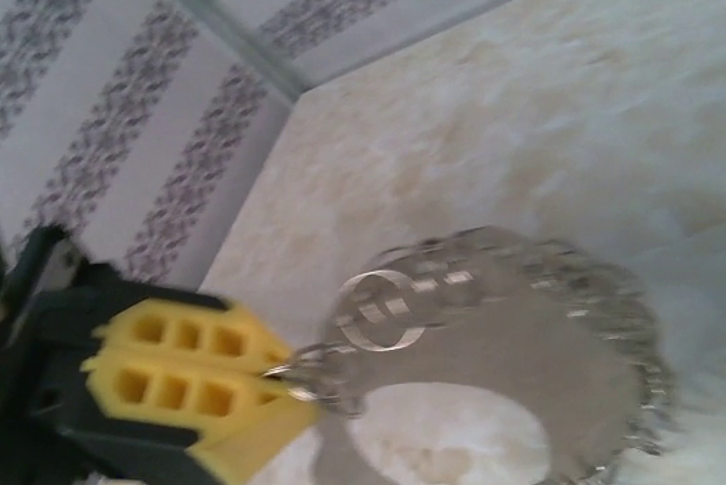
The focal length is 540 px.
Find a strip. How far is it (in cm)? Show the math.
Pixel: (182, 201)
Edges: (176, 164), (215, 186)
Apparent span = sqrt((215 - 176)**2 + (186 - 164)**2) = 45 px
Real span ~ 6.6 cm
Depth = focal length * real span / apparent span = 540 * 6.6 / 45 = 79.2 cm
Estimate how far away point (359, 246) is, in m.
0.511
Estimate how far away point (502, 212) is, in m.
0.390
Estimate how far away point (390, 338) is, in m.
0.158
